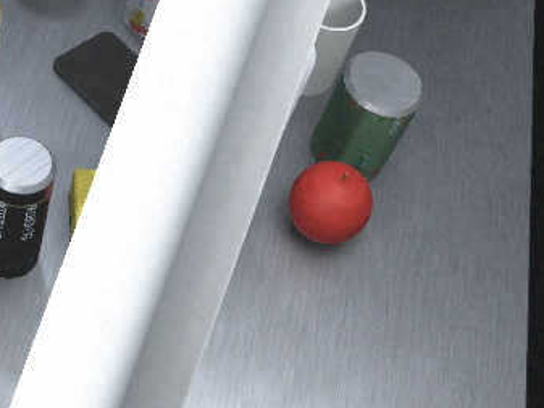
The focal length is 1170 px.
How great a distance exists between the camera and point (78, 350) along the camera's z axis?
30.6 cm

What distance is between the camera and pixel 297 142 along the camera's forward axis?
111.9cm

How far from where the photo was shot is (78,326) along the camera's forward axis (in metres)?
0.308

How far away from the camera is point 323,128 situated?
42.48 inches

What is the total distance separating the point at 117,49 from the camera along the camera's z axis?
3.652 feet

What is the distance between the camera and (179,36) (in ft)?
1.045

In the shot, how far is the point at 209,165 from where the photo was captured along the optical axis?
1.026 ft

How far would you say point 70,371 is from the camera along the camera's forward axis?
0.305 m
